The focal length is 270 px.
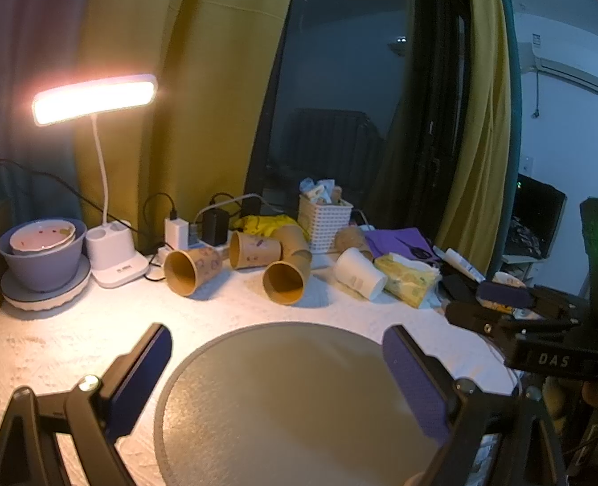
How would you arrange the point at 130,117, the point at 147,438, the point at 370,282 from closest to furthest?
the point at 147,438 → the point at 130,117 → the point at 370,282

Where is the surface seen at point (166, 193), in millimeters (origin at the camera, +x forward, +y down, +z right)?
(446, -92, -237)

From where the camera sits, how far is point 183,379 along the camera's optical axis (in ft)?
0.824

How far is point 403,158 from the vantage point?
3.830ft

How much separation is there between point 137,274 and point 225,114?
1.090 ft

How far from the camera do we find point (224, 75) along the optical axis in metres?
0.424

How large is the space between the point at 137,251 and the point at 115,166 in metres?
0.171

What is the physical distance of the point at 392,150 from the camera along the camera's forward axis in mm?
1139

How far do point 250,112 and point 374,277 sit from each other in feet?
1.285

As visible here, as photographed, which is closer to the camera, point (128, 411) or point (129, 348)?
point (128, 411)

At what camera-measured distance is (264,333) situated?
355 millimetres

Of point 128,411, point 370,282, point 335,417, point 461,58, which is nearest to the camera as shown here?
point 128,411

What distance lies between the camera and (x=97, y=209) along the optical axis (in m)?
0.379

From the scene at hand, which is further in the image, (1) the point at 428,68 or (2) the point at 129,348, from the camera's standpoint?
(1) the point at 428,68

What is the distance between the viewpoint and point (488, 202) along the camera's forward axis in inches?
40.07

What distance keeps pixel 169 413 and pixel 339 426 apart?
6.83 inches

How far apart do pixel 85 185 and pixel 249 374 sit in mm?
400

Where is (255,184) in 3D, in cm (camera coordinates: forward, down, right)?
(60.8, -13.4, -9.7)

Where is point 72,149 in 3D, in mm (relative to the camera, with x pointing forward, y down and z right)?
(308, -158, -361)

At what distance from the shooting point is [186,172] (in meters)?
0.454

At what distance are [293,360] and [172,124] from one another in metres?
0.417

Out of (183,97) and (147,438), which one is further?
(183,97)

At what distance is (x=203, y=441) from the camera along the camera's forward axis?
19.0cm
